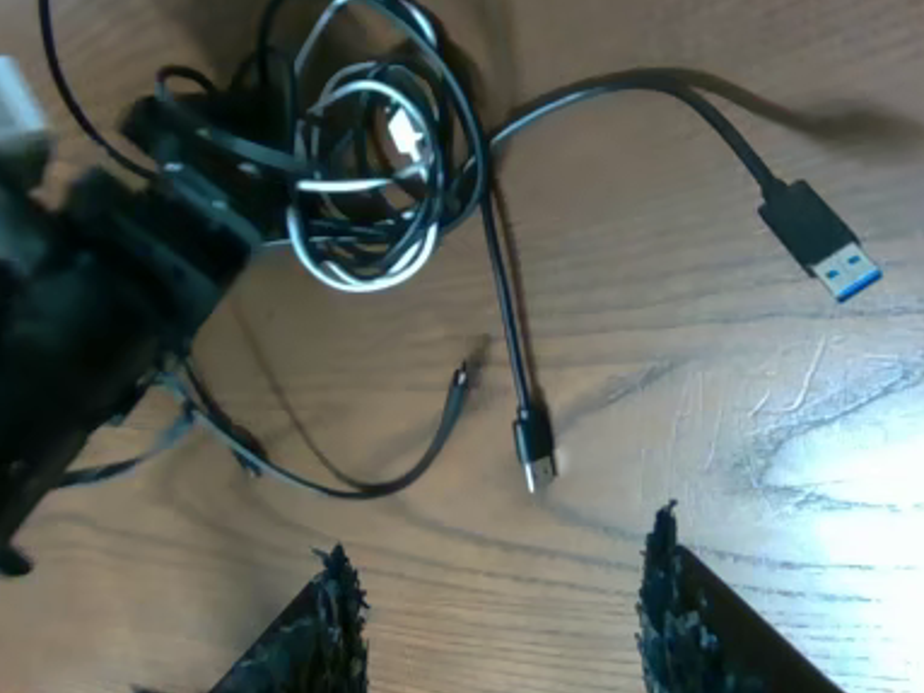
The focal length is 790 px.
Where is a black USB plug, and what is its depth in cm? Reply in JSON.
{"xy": [816, 237], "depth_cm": 24.4}
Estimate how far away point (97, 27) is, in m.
0.451
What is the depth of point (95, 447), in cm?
57.1
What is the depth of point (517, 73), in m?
0.295
